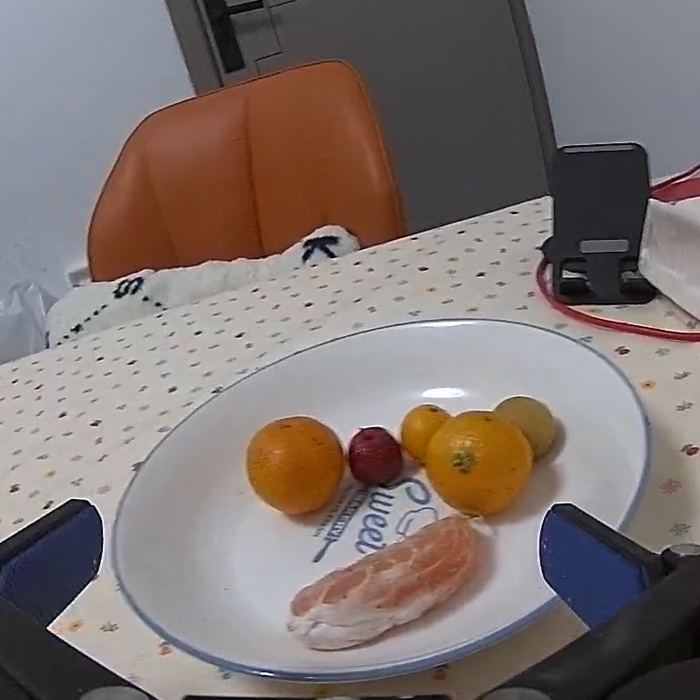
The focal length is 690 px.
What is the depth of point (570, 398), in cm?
26.7
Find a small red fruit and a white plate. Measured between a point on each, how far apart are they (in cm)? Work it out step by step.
Small red fruit: pixel (377, 459), depth: about 28.1 cm
White plate: pixel (213, 568), depth: about 26.4 cm
Difference in the image plane: about 7.9 cm
Depth difference = 28.1 - 26.4 = 1.7 cm
Straight-line distance = sqrt(difference in the image plane^2 + depth difference^2) = sqrt(7.9^2 + 1.7^2) = 8.1 cm
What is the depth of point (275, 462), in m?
0.271
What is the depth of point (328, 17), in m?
1.594
